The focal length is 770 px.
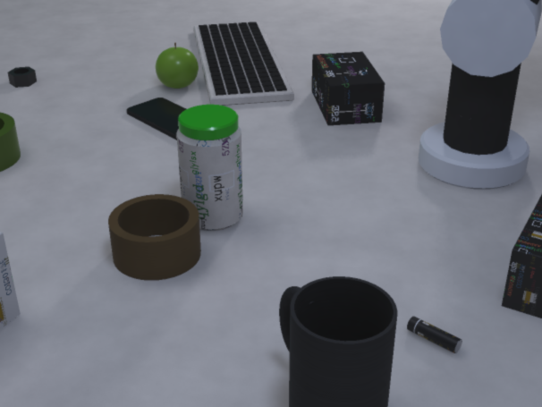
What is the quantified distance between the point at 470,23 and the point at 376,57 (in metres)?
0.490

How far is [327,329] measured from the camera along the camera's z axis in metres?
0.641

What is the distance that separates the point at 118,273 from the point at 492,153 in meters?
0.481

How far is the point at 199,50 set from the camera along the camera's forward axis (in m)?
1.359

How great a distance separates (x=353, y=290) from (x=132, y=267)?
27.3cm

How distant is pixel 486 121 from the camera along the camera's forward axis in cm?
93.8

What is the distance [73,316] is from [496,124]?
546 millimetres

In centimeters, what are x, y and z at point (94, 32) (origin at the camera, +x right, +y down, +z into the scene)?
(-34.4, -33.2, 148.4)

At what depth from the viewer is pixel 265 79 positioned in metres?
1.227

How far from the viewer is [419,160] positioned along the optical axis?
1011 mm

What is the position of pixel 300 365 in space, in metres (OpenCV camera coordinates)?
(0.022, 0.122, 0.581)

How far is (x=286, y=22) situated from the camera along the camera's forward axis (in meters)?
1.526

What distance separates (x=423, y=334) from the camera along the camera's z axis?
0.714 m

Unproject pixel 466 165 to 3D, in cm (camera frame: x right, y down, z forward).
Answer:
(23.7, -4.6, 94.3)

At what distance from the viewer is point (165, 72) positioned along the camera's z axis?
120.3 cm

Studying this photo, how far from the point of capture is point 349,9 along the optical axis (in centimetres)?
159.9
